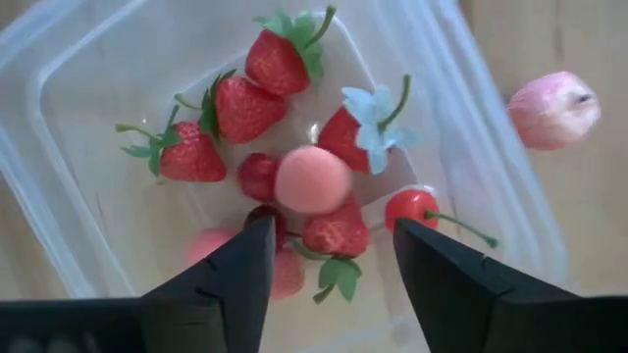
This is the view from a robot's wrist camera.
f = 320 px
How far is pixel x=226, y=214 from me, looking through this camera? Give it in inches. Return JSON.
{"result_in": 7.3}
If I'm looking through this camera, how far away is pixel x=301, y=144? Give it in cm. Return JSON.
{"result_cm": 17.1}
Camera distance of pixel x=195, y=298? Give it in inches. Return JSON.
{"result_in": 2.2}
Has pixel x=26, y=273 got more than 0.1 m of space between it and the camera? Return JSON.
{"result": true}
